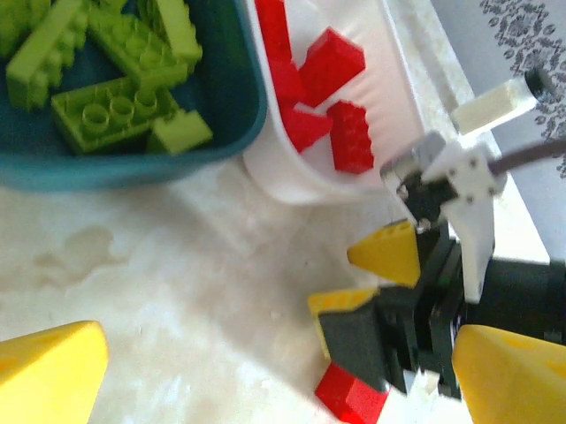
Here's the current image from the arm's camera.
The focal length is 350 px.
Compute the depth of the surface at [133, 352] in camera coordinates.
It's 19.0 cm away.
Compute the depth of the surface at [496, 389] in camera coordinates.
It's 7.7 cm away.
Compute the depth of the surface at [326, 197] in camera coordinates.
It's 24.8 cm away.
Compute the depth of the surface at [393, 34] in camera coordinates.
It's 31.5 cm away.
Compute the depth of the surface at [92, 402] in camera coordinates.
It's 8.9 cm away.
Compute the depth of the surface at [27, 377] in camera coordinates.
It's 6.6 cm away.
